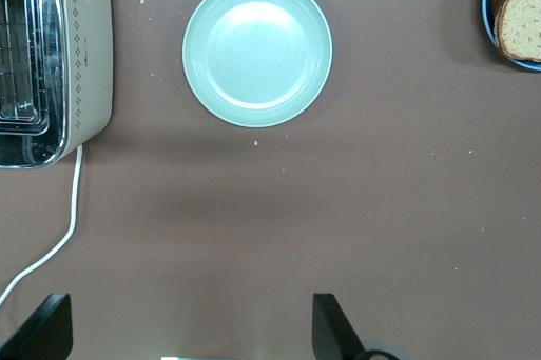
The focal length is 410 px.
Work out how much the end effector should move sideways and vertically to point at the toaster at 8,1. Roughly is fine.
left: 0.20 m, up: 0.19 m

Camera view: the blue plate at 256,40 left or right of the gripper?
right

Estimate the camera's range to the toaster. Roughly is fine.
roughly 0.41 m

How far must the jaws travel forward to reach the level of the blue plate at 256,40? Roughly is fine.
roughly 0.41 m

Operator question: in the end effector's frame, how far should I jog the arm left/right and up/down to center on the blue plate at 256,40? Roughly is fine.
right: 0.06 m, up: 0.17 m

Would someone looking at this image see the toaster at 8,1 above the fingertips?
yes

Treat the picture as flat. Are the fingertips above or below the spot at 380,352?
above

